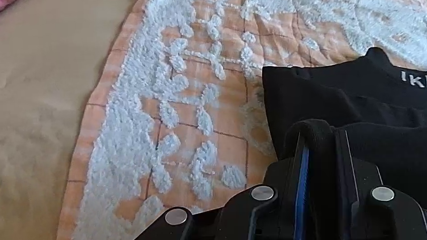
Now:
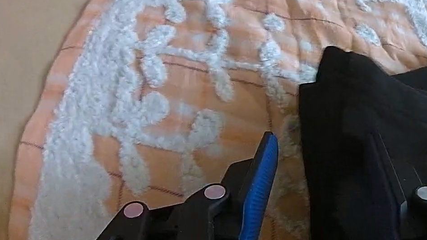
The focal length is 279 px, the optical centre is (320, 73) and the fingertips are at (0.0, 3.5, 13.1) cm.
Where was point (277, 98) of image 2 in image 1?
[250, 78]
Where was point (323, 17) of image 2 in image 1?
[280, 33]
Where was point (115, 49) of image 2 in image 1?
[151, 51]
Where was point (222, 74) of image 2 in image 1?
[218, 65]
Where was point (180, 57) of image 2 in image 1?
[193, 56]
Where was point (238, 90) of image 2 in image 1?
[228, 74]
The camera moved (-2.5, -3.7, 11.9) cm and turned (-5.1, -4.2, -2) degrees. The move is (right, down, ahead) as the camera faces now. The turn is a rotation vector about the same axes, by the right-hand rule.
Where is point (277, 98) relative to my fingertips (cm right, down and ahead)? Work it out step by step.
Match in image 1: (250, 78)
Lens distortion: small
With the camera's turn undone = (250, 78) rotated by (5.1, 4.2, 2) degrees = (272, 51)
Disparity in y = 51 − 98 = -47 px
Pixels from centre = 51 − 73 = -22 px
Depth = (focal length × move down − pixels from centre × move ahead) ÷ disparity = (279 × (-3.7) − (-22) × 11.9) ÷ (-47) = (-1032.3 − (-261.8)) ÷ (-47) = -770.5 ÷ (-47) = 16.4 cm
Right of the camera = (x − centre x) × depth ÷ focal length = (277 − 320) × 16.4 ÷ 279 = -2.5 cm
Down from the camera = (y − centre y) × depth ÷ focal length = (98 − 73) × 16.4 ÷ 279 = 1.5 cm
From the fingertips = (right, down, depth) − fingertips = (-2.5, 1.5, 16.4) − (0.0, 3.5, 13.1) = (-2.5, -2.0, 3.3) cm
Between the fingers? no
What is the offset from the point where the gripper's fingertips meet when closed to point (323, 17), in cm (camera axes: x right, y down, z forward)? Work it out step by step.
Match in image 1: (280, 33)
Lens distortion: small
With the camera's turn undone = (280, 33) rotated by (5.1, 4.2, 2) degrees = (302, 7)
Disparity in x = 302 − 323 = -21 px
Pixels from centre = 302 − 320 = -18 px
Depth = (focal length × move right − pixels from centre × move ahead) ÷ disparity = (279 × (-2.5) − (-18) × 11.9) ÷ (-21) = (-697.5 − (-214.2)) ÷ (-21) = -483.3 ÷ (-21) = 23.0 cm
Right of the camera = (x − centre x) × depth ÷ focal length = (323 − 320) × 23.0 ÷ 279 = 0.2 cm
Down from the camera = (y − centre y) × depth ÷ focal length = (17 − 73) × 23.0 ÷ 279 = -4.6 cm
From the fingertips = (right, down, depth) − fingertips = (0.2, -4.6, 23.0) − (0.0, 3.5, 13.1) = (0.2, -8.1, 9.9) cm
Between the fingers? no
